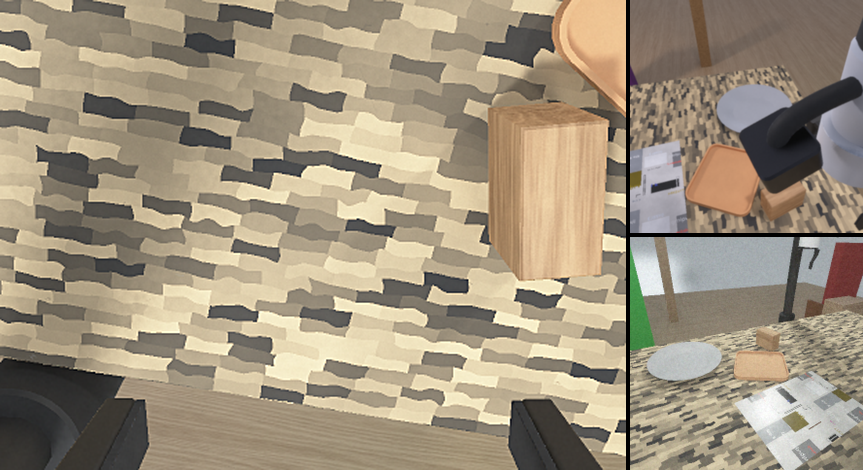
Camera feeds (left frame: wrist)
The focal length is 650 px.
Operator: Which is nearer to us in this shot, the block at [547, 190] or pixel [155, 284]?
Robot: block at [547, 190]
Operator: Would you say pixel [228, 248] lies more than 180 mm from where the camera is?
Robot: yes
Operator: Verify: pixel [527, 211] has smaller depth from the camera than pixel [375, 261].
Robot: yes
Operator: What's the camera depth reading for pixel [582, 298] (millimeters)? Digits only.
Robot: 433
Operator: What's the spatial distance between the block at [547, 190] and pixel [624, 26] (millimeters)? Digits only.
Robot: 118
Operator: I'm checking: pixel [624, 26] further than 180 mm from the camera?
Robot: yes
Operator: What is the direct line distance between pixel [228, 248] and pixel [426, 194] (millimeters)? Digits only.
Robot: 131
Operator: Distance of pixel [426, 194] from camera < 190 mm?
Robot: no
